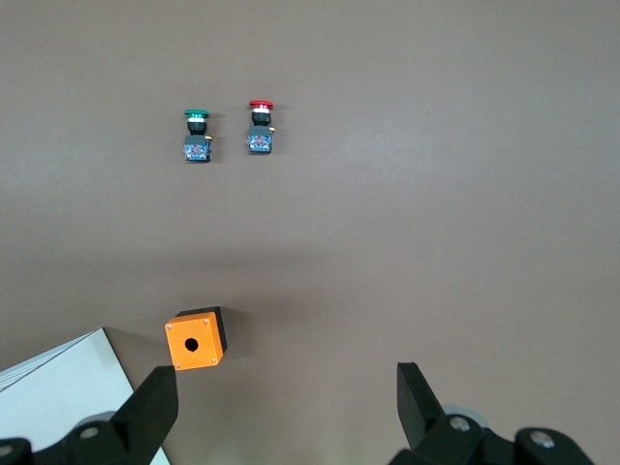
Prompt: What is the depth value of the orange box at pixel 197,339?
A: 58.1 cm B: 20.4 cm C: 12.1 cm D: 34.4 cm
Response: A

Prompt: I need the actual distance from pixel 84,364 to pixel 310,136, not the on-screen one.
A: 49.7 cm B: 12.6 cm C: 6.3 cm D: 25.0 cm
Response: A

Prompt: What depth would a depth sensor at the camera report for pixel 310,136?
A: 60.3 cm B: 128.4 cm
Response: A

